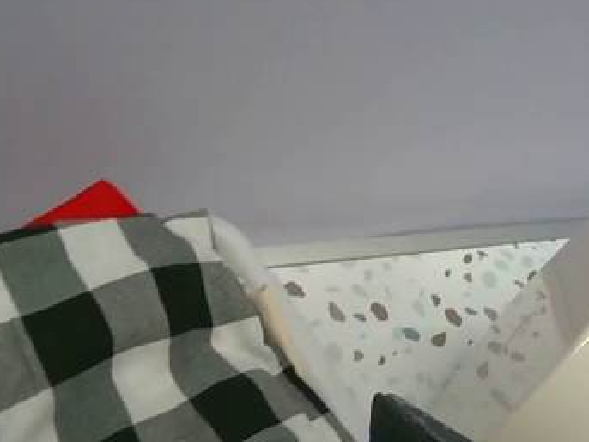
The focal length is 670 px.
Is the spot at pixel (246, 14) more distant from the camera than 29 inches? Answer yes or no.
No.
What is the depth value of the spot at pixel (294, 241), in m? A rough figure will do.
About 0.62 meters.
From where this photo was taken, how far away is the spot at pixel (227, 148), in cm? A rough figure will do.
About 50 centimeters.
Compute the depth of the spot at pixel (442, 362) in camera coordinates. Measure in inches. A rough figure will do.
About 23 inches.
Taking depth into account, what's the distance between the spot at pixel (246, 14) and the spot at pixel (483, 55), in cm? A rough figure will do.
About 19 centimeters.
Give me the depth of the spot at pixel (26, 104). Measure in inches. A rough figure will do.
About 16 inches.
